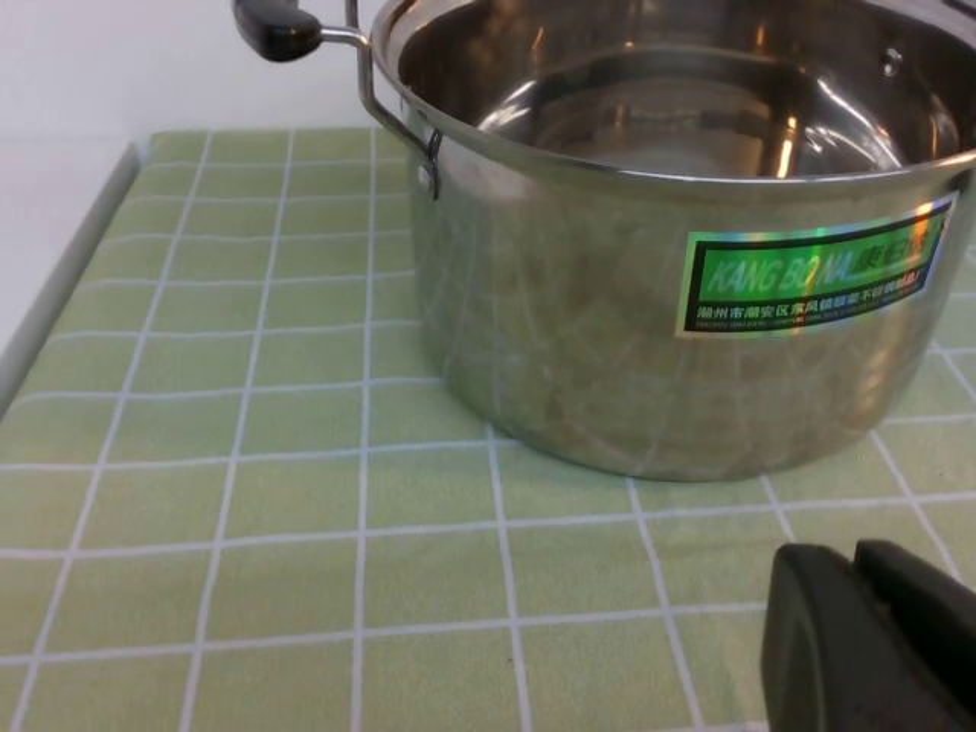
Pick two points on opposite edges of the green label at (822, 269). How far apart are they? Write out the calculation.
Actual size ≈ 7.9 cm
Edge pixels: (683, 290), (937, 253)
Size in the image = √((937 - 683)² + (290 - 253)²) = 257 px
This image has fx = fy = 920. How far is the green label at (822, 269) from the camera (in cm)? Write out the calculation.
Distance from the camera = focal length × actual size / size in the image = 920 × 7.9 / 257 = 28.3 cm
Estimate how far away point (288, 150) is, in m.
0.550
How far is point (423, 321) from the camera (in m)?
0.373
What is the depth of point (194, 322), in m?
0.410
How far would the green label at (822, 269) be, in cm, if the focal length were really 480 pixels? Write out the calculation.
Distance from the camera = focal length × actual size / size in the image = 480 × 7.9 / 257 = 14.8 cm
